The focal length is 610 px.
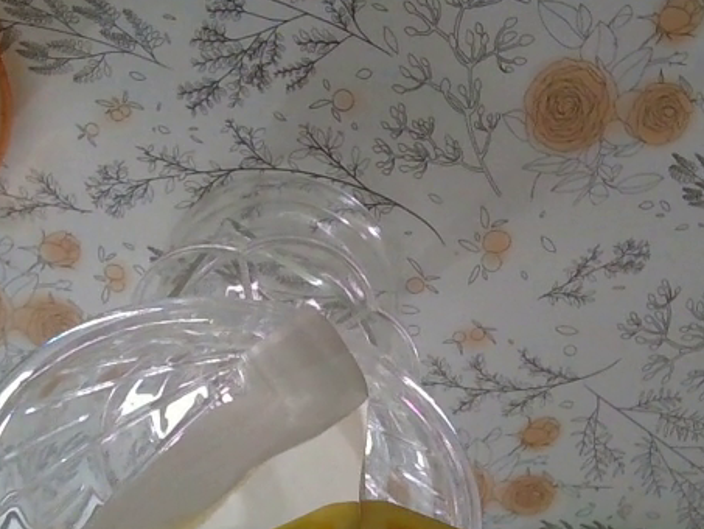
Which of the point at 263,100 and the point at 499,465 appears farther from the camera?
the point at 499,465

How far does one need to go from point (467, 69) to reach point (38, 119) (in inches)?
7.25

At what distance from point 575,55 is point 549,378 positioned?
0.499ft

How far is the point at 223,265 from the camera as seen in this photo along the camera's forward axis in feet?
0.923

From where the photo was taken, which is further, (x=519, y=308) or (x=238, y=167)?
(x=519, y=308)

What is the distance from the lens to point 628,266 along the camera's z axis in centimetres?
28.7

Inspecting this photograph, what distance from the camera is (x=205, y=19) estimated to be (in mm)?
253

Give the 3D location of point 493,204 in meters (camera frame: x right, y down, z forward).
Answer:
(0.064, -0.027, 0.278)

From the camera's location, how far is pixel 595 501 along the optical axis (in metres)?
0.326

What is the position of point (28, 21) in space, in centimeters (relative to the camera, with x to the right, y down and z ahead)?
(-13.2, -9.9, 25.1)

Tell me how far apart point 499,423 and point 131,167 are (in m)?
0.218

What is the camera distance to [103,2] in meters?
0.250

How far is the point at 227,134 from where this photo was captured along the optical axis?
0.266 m

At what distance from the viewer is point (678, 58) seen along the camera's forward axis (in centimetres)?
26.2

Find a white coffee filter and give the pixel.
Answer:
(184, 495)

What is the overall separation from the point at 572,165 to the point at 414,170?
0.071 m

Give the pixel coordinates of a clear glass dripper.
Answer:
[83,394]

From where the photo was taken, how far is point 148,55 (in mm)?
256

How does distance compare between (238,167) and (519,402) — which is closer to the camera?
(238,167)
